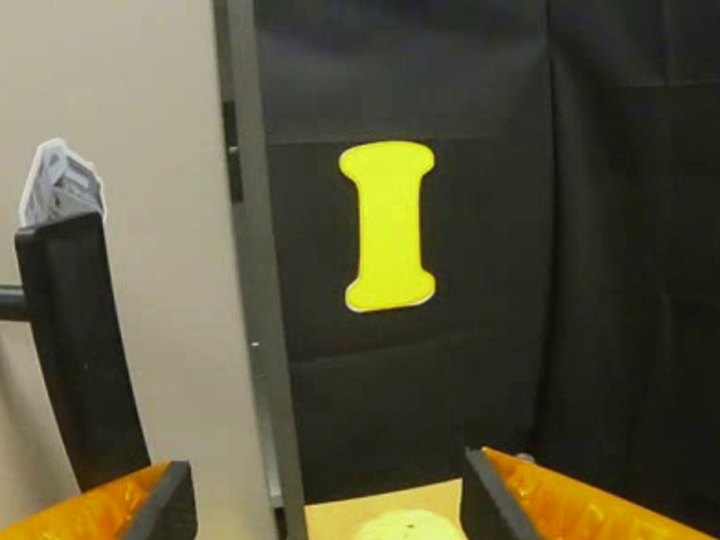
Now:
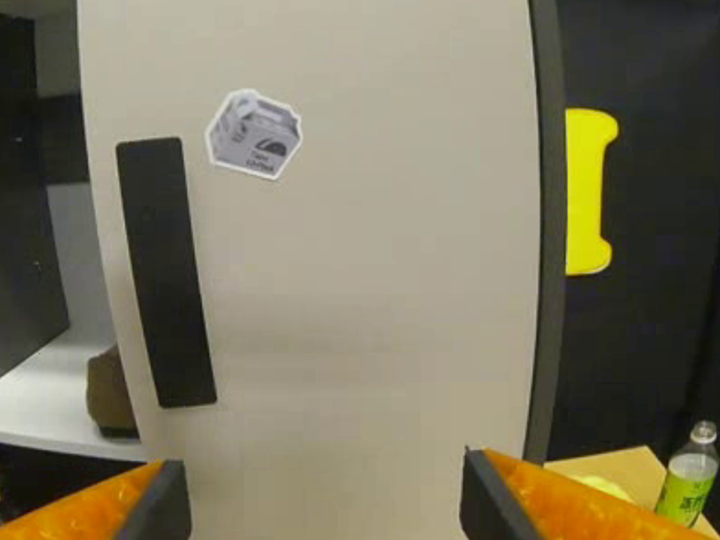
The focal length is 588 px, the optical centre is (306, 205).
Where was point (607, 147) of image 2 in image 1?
[422, 178]
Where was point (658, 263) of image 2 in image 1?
[488, 292]
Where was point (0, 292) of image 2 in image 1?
out of view
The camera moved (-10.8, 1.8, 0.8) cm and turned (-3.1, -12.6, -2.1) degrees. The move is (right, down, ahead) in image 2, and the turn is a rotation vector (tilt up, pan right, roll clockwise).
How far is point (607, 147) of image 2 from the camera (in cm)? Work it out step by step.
Match in image 1: (422, 178)
Lens distortion: too large to triangulate
Depth ≈ 97.7 cm
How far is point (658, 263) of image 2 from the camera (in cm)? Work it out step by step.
Match in image 1: (488, 292)
Lens distortion: too large to triangulate
Depth ≈ 101.7 cm
